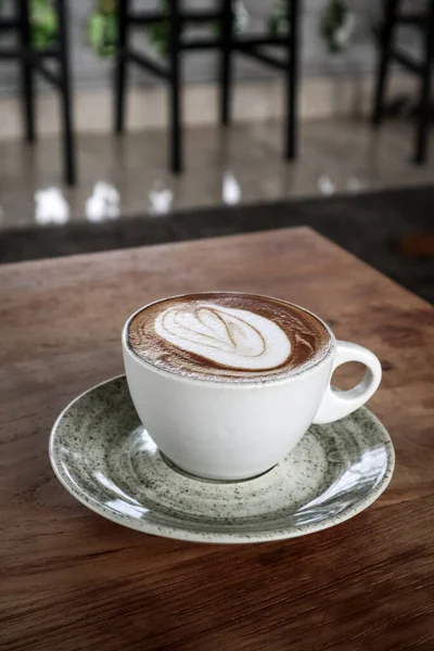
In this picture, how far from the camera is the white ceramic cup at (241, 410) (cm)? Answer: Maybe 58.2 cm.
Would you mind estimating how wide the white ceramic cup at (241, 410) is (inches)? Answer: 4.0 in wide.
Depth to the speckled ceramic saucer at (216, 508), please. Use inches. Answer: Around 23.6 in.
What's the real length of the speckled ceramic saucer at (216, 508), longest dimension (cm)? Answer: Around 15.0 cm, longest side.
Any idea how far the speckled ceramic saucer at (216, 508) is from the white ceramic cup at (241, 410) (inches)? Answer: Best guess: 1.9 in.
